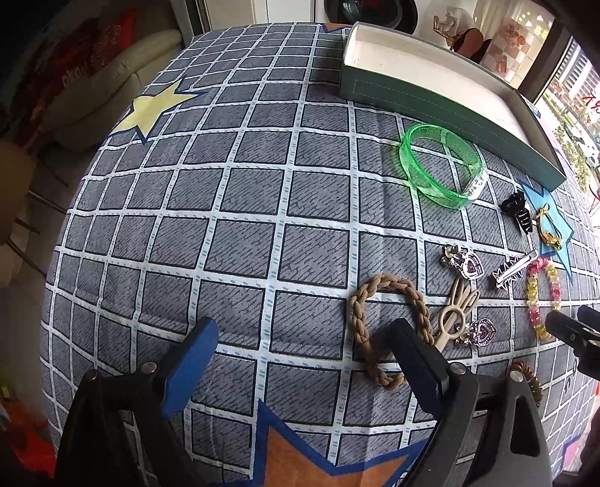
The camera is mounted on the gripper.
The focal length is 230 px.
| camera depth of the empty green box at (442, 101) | 5.3 in |
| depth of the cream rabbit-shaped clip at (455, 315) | 4.4 in |
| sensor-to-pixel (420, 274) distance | 4.8 in |
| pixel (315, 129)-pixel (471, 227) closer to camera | pixel (471, 227) |
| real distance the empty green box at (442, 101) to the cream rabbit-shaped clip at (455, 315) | 6.6 in |
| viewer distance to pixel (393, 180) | 5.6 in |
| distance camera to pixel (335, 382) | 4.1 in |
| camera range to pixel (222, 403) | 4.0 in |
